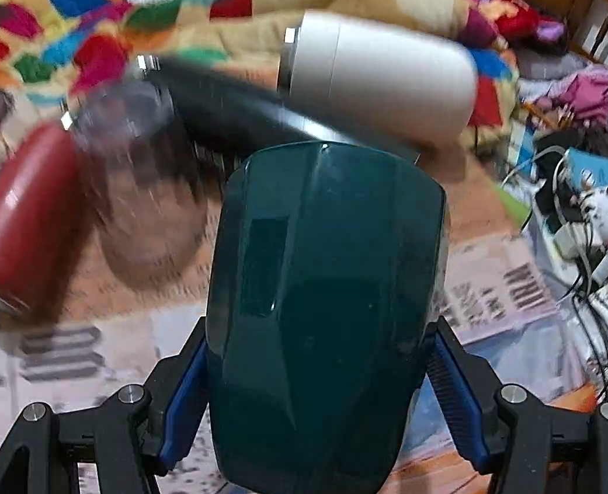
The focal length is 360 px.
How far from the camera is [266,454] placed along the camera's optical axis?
8.0 centimetres

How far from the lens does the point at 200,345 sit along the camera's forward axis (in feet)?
0.322

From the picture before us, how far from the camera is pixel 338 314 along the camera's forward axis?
0.257 ft

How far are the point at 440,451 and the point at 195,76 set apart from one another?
0.833 feet

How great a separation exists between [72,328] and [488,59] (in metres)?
0.730

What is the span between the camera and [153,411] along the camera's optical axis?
72 millimetres

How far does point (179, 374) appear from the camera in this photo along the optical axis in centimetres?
8.4

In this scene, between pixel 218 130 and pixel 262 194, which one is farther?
pixel 218 130

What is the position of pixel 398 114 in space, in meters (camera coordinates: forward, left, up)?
(0.226, -0.064, 0.090)

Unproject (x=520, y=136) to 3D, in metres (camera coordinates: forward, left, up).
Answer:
(0.661, -0.474, 0.240)

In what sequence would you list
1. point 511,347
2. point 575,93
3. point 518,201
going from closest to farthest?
point 511,347 → point 518,201 → point 575,93

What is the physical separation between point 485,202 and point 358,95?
0.125 meters

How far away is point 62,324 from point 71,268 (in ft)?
0.120

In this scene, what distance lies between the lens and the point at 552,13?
77.3 centimetres

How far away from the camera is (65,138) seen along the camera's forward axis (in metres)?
0.169

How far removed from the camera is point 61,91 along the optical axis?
1.435 feet

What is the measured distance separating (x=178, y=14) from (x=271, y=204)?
66.8 centimetres

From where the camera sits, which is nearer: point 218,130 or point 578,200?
point 218,130

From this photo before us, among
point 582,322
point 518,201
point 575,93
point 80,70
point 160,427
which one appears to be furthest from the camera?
point 575,93

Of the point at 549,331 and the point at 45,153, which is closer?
the point at 45,153

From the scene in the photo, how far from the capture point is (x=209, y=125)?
191 millimetres

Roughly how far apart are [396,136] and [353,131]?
82 mm

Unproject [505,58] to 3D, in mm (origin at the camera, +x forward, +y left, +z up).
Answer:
(591, -420, 395)
